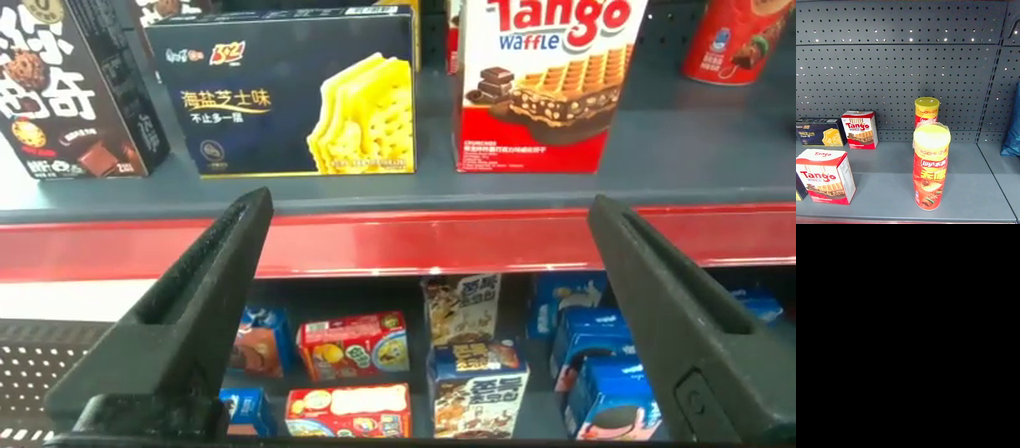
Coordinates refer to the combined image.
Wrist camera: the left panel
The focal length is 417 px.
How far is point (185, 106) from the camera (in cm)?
27.2
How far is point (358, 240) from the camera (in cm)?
27.0
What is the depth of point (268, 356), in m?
0.600
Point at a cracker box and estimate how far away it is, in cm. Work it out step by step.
Position in the image: (292, 93)
Endpoints: (174, 102), (415, 86)
Span in pixels = sqrt((415 - 174)**2 + (102 - 86)**2) = 242 px
Physical span ~ 15.8 cm
Depth = focal length * physical span / span in pixels = 417 * 15.8 / 242 = 27.2 cm
